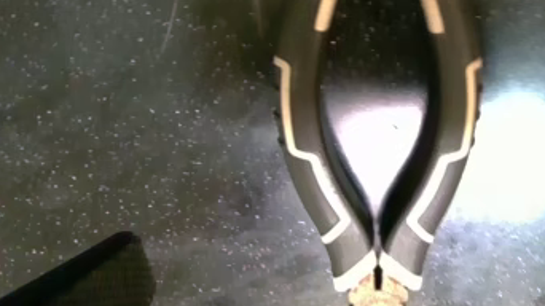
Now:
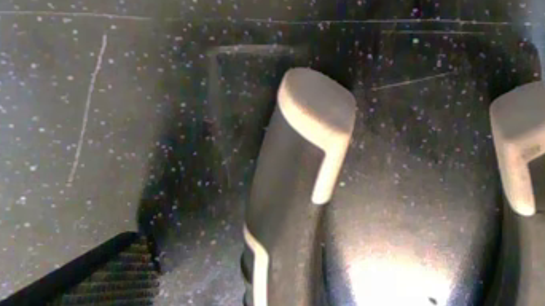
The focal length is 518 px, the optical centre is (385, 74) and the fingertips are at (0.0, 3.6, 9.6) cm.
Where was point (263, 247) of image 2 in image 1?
[287, 63]
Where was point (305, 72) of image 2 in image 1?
out of view
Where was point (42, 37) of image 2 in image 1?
out of view
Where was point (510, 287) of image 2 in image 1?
[437, 94]
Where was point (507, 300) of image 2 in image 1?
[436, 101]
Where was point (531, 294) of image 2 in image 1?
[448, 89]
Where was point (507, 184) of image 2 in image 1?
[426, 16]
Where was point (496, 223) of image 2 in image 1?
[428, 64]
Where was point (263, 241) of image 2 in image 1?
[287, 59]
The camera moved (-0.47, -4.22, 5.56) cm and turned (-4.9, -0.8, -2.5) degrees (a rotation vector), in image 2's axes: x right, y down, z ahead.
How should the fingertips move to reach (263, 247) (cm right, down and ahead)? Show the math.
Match in image 1: (287, 63)
Lens distortion: small
With the camera's turn undone = (287, 63) rotated by (4.9, 0.8, 2.5) degrees = (295, 14)
Shift in y = 14 - 247 = -233 px
Pixels from centre = 14 - 74 = -60 px
Depth = (focal length * move down - pixels from centre * move ahead) / shift = (518 * (-4.22) - (-60) * 5.56) / (-233) = (-2185.96 - (-333.6)) / (-233) = -1852.36 / (-233) = 8.0 cm
Right of the camera = (x - centre x) * depth / focal length = (263 - 385) * 8.0 / 518 = -1.9 cm
Down from the camera = (y - centre y) * depth / focal length = (247 - 74) * 8.0 / 518 = 2.7 cm
From the fingertips = (right, down, depth) - fingertips = (-1.9, 2.7, 8.0) - (0.0, 3.6, 9.6) = (-1.9, -0.9, -1.6) cm
Is that point where the fingertips would close? maybe
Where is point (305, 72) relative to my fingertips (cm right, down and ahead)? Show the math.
Match in image 1: out of view, so can't triangulate
Depth: about 7.9 cm
Right of the camera = (x - centre x) * depth / focal length = (305 - 385) * 7.9 / 518 = -1.2 cm
Down from the camera = (y - centre y) * depth / focal length = (72 - 74) * 7.9 / 518 = 0.0 cm
From the fingertips = (right, down, depth) - fingertips = (-1.2, 0.0, 7.9) - (0.0, 3.6, 9.6) = (-1.2, -3.6, -1.7) cm
Is that point where the fingertips would close? no
